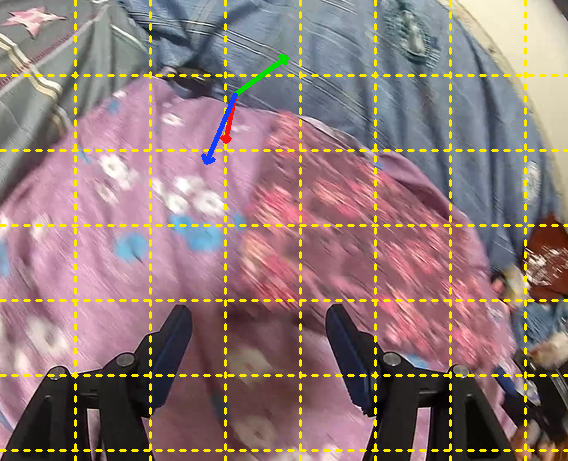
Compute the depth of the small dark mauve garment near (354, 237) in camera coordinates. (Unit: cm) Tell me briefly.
Somewhere near 25.2 cm.
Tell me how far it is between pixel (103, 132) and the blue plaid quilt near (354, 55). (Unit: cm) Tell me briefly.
About 37.4 cm.
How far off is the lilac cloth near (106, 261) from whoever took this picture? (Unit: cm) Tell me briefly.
Depth: 12.4 cm.
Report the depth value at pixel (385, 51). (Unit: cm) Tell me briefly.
About 33.0 cm.
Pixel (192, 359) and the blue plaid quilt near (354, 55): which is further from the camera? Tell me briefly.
The blue plaid quilt near (354, 55) is farther.
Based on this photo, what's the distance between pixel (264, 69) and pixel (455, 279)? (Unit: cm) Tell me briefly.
Approximately 45.6 cm.
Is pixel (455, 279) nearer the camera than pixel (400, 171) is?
yes
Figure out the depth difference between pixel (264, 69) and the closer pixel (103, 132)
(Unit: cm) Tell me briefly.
My estimate is 16.8 cm.
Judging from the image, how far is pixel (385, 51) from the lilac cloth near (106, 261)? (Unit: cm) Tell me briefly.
About 47.9 cm.
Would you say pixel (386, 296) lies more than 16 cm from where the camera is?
yes
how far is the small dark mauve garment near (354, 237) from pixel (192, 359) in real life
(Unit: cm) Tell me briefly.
Around 19.0 cm.
